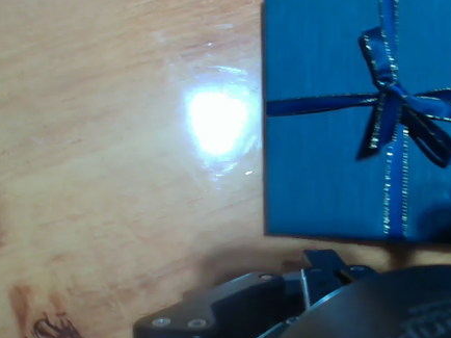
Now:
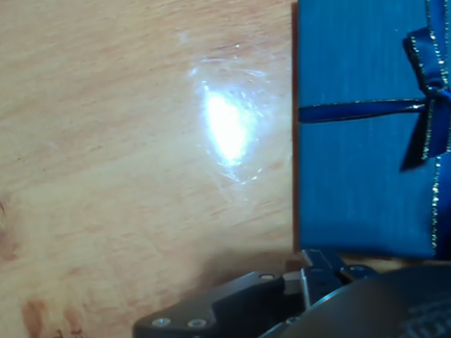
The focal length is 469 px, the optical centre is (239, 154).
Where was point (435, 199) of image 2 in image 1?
[387, 185]
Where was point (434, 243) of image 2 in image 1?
[387, 226]
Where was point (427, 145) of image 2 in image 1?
[376, 135]
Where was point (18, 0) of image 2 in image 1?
[0, 1]
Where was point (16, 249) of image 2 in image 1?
[2, 236]
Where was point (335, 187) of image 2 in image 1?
[298, 176]
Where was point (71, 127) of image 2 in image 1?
[52, 121]
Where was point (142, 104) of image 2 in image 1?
[120, 99]
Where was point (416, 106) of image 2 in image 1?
[369, 100]
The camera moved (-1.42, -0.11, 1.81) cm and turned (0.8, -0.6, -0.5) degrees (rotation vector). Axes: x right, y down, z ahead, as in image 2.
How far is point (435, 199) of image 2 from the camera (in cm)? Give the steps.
Match in image 1: (387, 185)
Lens distortion: small
With the camera's turn undone = (387, 185) rotated by (-0.8, 0.6, 0.5) degrees = (392, 193)
Shift in x = 392 - 435 = -43 px
Pixels from centre = 392 - 239 = 153 px
Depth = (focal length * move right - pixels from centre * move ahead) / shift = (469 * (-1.42) - 153 * 1.81) / (-43) = (-665.98 - 276.93) / (-43) = -942.91 / (-43) = 21.9 cm
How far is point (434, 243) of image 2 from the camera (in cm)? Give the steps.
Match in image 1: (387, 226)
Lens distortion: small
With the camera's turn undone = (387, 226) rotated by (-0.8, 0.6, 0.5) degrees = (392, 234)
Shift in x = 392 - 434 = -42 px
Pixels from centre = 392 - 239 = 153 px
Depth = (focal length * move right - pixels from centre * move ahead) / shift = (469 * (-1.42) - 153 * 1.81) / (-42) = (-665.98 - 276.93) / (-42) = -942.91 / (-42) = 22.5 cm
